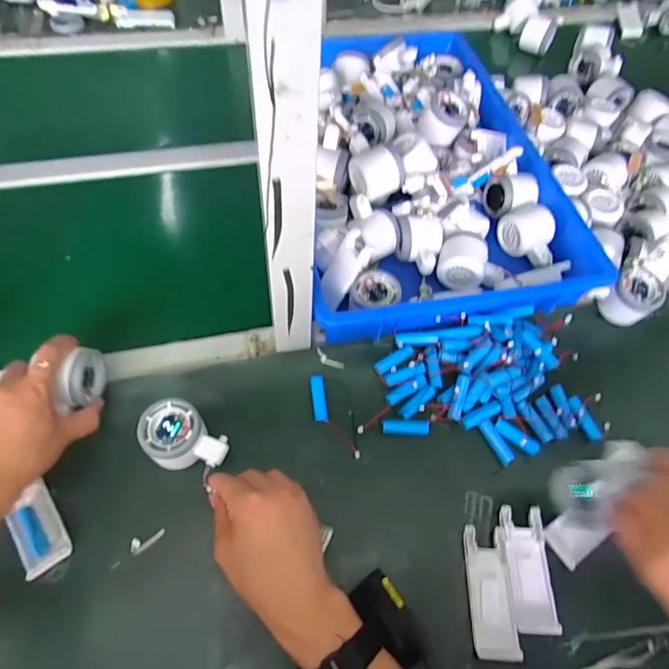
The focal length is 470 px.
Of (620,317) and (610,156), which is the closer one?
(620,317)

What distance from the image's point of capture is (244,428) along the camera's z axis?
510 millimetres

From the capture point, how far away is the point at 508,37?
3.376 ft

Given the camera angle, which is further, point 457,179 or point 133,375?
point 457,179

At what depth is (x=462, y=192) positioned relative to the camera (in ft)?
2.169

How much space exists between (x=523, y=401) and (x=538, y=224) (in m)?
0.250

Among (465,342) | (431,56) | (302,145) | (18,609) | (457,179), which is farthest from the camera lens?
(431,56)

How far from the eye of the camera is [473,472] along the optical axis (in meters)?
0.503

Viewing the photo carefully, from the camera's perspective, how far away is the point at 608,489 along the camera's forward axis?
14.30 inches

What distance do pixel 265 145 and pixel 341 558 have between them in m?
0.361

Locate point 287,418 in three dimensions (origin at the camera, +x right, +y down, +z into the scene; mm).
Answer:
(-52, 92, 518)

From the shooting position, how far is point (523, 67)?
1033 mm

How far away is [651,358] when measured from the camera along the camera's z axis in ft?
2.267

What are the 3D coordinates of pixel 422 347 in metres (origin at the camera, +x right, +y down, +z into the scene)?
(0.104, 0.015, 0.557)

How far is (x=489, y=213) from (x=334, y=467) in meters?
0.431

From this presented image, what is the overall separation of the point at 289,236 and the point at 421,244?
0.887 ft

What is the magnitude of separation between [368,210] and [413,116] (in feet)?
0.714

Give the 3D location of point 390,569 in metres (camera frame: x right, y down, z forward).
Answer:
(0.052, 0.215, 0.432)

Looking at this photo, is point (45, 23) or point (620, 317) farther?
point (45, 23)

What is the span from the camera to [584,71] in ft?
2.986

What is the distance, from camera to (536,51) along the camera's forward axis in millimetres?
977

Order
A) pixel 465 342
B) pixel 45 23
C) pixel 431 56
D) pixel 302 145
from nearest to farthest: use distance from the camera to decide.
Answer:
pixel 302 145 → pixel 465 342 → pixel 431 56 → pixel 45 23

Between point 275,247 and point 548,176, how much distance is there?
0.461 meters
